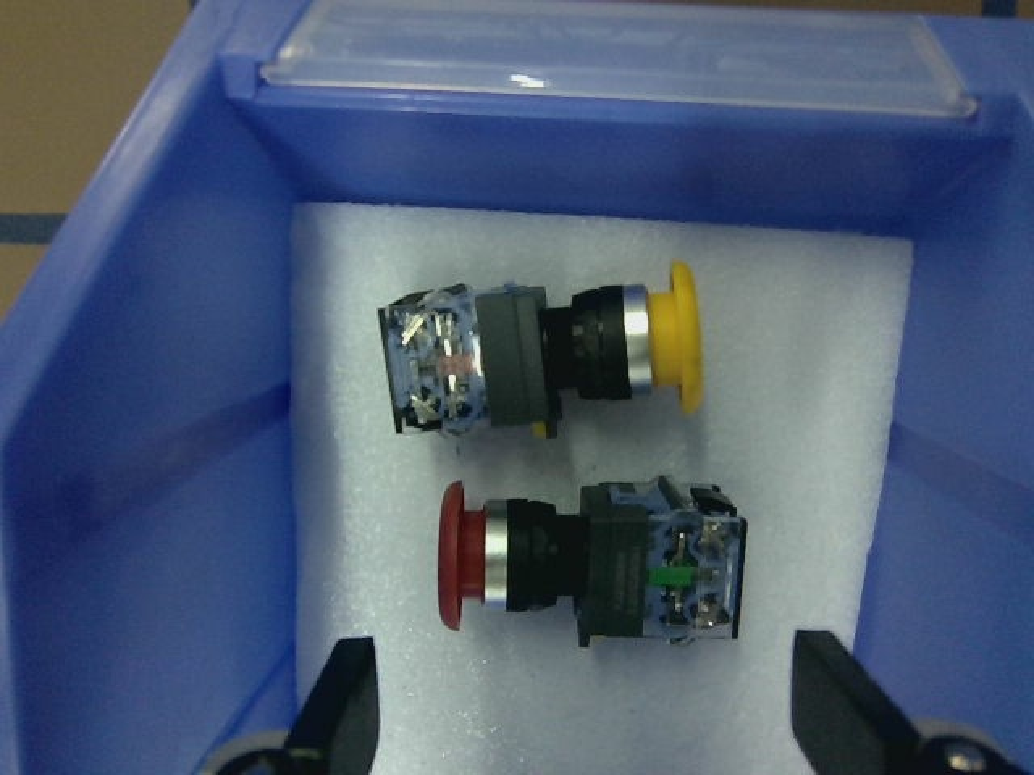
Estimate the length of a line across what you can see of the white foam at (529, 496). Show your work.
Real size: about 16.9 cm
Edge pixels: (296, 486), (874, 511)
Apparent size = sqrt((874 - 296)^2 + (511 - 486)^2) = 579 px
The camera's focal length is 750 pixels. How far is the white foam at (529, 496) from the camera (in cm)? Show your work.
Distance from the camera = focal length * real size / apparent size = 750 * 16.9 / 579 = 21.9 cm
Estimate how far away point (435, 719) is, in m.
0.231
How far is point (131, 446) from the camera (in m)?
0.147
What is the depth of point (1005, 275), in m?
0.163
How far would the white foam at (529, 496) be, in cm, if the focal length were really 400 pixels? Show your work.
Distance from the camera = focal length * real size / apparent size = 400 * 16.9 / 579 = 11.7 cm
